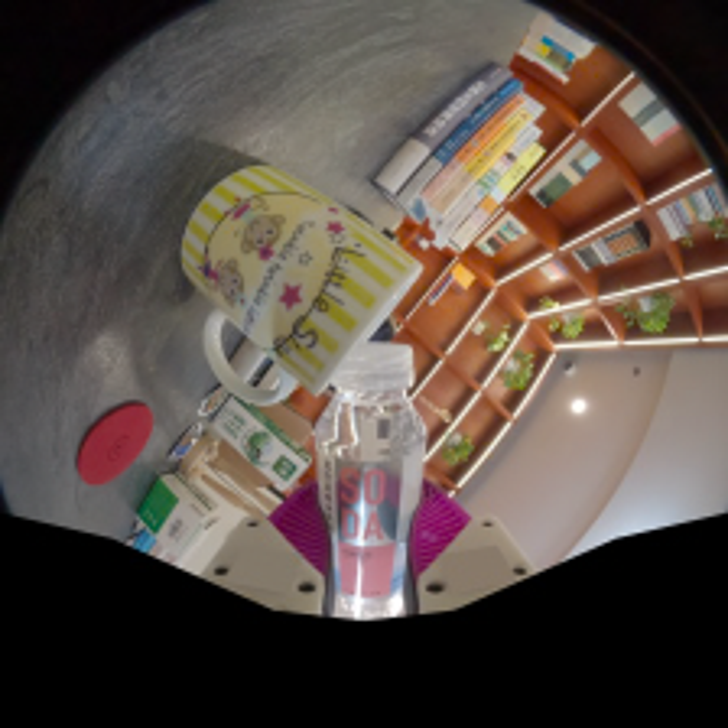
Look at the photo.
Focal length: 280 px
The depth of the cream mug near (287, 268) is 0.1 m.
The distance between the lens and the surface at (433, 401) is 2.3 m.
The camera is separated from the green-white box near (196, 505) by 0.3 m.
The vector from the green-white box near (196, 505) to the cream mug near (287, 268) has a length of 0.3 m.
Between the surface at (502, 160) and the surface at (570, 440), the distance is 2.0 m.
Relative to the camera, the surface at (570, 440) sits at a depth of 1.6 m.
